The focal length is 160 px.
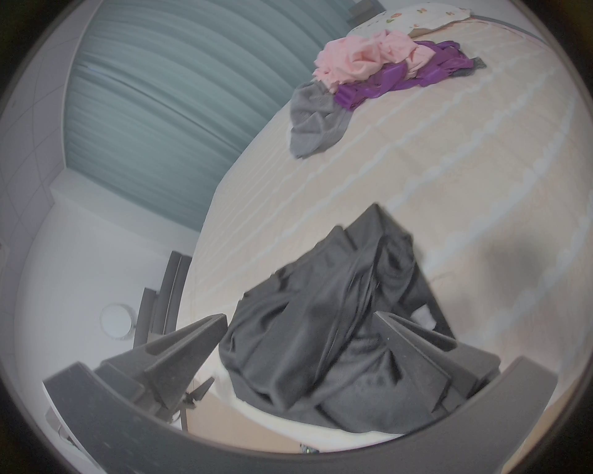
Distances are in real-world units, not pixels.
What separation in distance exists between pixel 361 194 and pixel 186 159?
6.309 ft

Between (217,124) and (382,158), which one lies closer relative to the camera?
(382,158)

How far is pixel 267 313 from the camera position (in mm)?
198

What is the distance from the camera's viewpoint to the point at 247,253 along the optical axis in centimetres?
36.3

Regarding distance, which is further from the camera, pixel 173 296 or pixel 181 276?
pixel 181 276

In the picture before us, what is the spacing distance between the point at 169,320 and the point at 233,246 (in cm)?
212.0

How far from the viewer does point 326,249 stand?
0.613 ft

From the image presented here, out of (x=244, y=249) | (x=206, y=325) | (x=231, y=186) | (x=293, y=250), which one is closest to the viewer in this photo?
(x=206, y=325)

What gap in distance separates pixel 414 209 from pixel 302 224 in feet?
0.53

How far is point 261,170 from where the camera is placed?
0.55 metres

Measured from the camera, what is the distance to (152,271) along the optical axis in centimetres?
178.7

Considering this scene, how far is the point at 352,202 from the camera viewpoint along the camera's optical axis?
20.2cm

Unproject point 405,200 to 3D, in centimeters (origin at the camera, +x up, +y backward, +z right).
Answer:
(4.0, -14.8, 11.7)

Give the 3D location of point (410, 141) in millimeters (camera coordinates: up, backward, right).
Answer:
(127, -163, 150)

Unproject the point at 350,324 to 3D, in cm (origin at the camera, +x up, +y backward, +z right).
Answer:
(-7.1, -11.8, 4.4)

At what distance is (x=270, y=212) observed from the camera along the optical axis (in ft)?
1.17

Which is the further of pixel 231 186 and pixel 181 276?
pixel 181 276

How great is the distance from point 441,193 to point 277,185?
1.099ft

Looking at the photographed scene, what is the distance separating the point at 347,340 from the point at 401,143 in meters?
0.24

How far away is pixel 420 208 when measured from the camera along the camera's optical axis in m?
0.14

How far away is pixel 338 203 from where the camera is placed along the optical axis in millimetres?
218

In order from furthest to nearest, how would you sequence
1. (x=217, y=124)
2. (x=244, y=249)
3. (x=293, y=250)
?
1. (x=217, y=124)
2. (x=244, y=249)
3. (x=293, y=250)

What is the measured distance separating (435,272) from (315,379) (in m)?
0.14
